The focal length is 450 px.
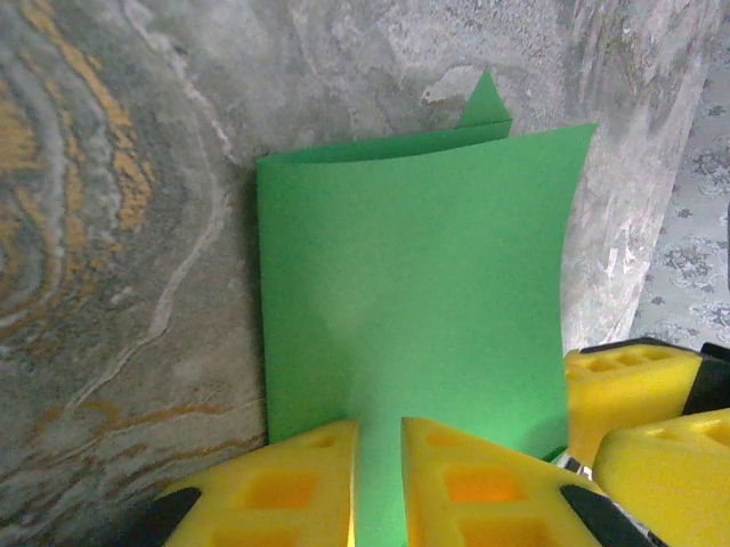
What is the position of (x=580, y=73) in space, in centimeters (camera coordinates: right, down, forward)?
(7.1, -6.8, 15.1)

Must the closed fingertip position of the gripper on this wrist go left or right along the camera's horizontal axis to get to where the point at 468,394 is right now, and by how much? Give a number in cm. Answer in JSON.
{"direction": "right", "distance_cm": 2.3}

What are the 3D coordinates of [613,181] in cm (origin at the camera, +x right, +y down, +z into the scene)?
(12.8, -4.9, 23.5)

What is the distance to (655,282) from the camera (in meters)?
0.58

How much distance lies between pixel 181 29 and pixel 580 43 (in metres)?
0.14

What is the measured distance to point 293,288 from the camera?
69 mm

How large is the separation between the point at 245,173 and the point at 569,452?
141mm

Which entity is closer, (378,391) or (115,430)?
(115,430)

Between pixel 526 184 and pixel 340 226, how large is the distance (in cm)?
5.5

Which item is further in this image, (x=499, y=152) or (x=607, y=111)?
(x=607, y=111)

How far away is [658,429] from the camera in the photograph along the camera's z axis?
111mm

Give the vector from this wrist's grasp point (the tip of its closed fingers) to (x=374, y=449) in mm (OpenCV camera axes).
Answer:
(0, 3, 4)

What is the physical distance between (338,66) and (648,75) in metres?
0.23

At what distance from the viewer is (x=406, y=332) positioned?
0.09m

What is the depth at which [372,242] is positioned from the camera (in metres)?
0.08

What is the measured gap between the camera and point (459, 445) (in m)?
0.07

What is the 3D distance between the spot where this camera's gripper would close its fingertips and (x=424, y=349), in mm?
22

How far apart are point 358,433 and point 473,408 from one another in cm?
3.8

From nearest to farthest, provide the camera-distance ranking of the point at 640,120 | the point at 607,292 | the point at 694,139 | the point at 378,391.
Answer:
the point at 378,391 → the point at 640,120 → the point at 607,292 → the point at 694,139

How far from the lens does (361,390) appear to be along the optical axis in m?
0.09

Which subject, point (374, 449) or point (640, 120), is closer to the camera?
point (374, 449)

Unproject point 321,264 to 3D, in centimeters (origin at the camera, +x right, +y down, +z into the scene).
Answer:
(-0.8, -0.1, 7.1)

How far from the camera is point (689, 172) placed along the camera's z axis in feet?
1.71

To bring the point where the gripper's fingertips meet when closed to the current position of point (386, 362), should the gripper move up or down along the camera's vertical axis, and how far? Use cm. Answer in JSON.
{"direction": "up", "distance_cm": 1.7}

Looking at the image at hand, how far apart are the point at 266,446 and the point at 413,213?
0.05 metres

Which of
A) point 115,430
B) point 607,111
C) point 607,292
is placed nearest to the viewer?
point 115,430

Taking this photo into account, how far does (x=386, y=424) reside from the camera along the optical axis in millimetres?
97
